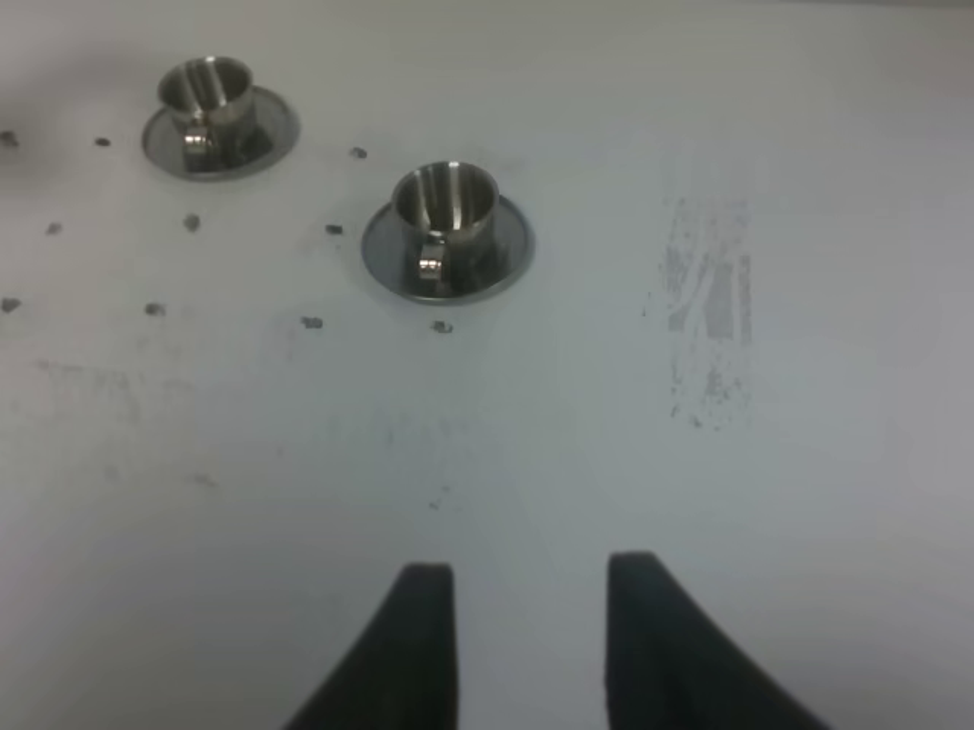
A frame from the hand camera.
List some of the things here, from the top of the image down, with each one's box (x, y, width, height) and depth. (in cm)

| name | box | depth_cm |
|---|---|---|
| metal cup | [158, 56, 99, 114] | 58.5 |
| metal saucer | [142, 87, 158, 94] | 59.6 |
| metal cup | [391, 161, 108, 122] | 51.5 |
| metal saucer | [362, 196, 172, 108] | 51.3 |

